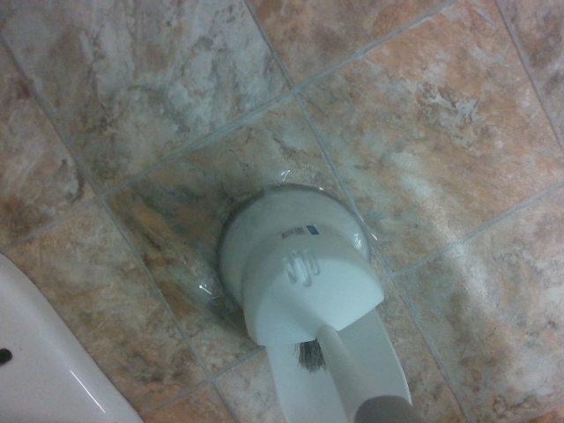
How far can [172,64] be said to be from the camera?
0.461 meters

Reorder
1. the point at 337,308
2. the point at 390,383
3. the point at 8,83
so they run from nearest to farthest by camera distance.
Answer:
1. the point at 337,308
2. the point at 390,383
3. the point at 8,83

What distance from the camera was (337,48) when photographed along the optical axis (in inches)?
18.35

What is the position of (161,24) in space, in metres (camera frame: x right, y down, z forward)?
(-0.102, -0.153, 0.454)

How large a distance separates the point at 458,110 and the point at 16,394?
46.9 centimetres

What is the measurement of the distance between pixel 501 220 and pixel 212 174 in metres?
0.272

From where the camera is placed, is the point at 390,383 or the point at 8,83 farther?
the point at 8,83

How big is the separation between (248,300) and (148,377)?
0.216m

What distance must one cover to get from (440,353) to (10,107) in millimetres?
449

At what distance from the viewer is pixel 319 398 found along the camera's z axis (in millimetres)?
385

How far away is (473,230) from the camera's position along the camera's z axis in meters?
0.502

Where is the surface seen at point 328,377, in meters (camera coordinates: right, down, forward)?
(0.033, 0.127, 0.396)

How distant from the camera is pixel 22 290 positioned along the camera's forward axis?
0.470 meters

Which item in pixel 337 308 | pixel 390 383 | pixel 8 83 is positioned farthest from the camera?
pixel 8 83

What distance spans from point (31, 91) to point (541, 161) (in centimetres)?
45.6

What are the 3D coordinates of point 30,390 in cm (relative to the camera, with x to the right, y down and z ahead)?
(-22.3, 16.4, 47.7)

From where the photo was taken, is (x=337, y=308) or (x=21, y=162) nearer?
(x=337, y=308)

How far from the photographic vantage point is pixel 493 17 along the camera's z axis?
0.476 meters

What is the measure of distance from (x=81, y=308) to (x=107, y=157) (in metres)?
0.141

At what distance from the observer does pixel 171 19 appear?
45.4 centimetres

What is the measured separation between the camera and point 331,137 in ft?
1.576

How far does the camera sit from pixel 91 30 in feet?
1.479
